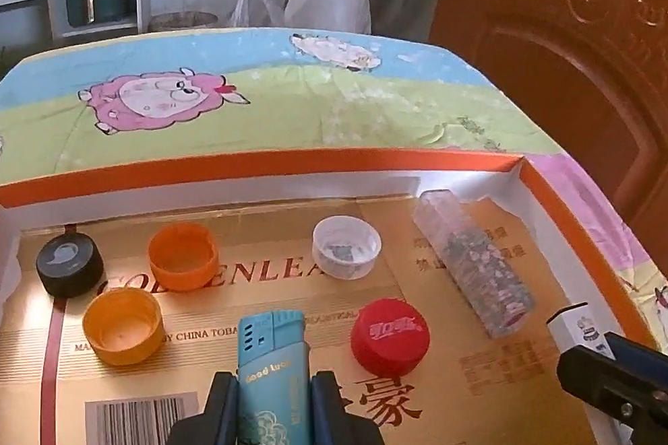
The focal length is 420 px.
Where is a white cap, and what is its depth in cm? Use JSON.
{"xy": [346, 248], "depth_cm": 17.9}
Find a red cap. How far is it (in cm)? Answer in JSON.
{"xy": [389, 343], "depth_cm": 14.5}
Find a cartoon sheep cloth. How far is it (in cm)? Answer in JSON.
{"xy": [160, 103], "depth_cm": 28.0}
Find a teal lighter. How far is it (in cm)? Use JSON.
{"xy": [276, 440], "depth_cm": 10.9}
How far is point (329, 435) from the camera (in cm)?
9.0
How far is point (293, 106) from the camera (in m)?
0.29
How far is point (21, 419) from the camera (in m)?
0.12
